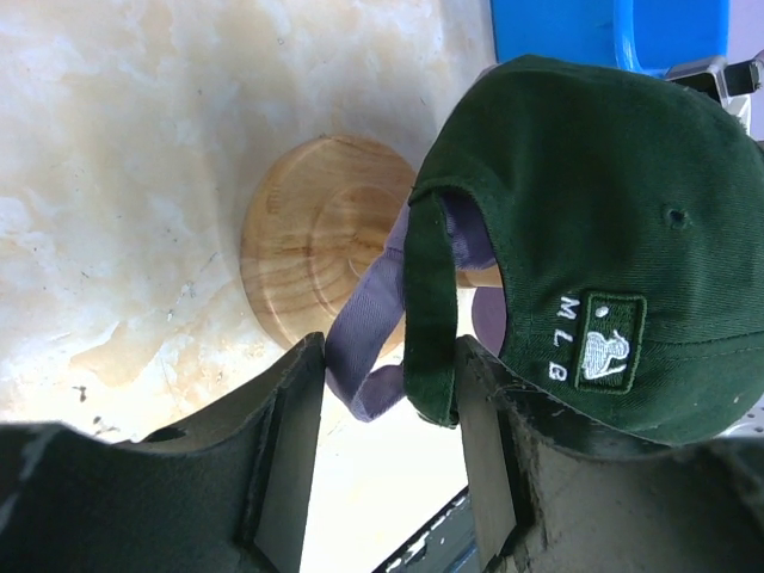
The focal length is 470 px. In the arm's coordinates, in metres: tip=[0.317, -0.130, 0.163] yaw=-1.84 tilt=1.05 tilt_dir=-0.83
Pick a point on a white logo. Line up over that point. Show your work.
White logo: pixel (601, 351)
Going straight down, the gripper lands at: (379, 345)
Offset right in the picture ≈ 0.048 m
Offset up in the picture ≈ -0.001 m
Picture right, in the arm's axes = (cos(yaw), sin(yaw)) = (cos(-1.84), sin(-1.84)) = (-0.266, -0.964)
Picture up, in the arm's axes = (-sin(yaw), cos(yaw)) = (0.964, -0.266)
Move = offset right · picture right + offset up · picture up = 0.048 · (-0.266, -0.964) + (-0.001) · (0.964, -0.266) = (-0.014, -0.046) m
New position = tip + move = (0.317, -0.130) + (-0.014, -0.046) = (0.303, -0.176) m
Length of the move = √((-0.014)² + (-0.046)²) = 0.048 m
Lined up already (within 0.02 m)? 0.048 ≥ 0.02, so no
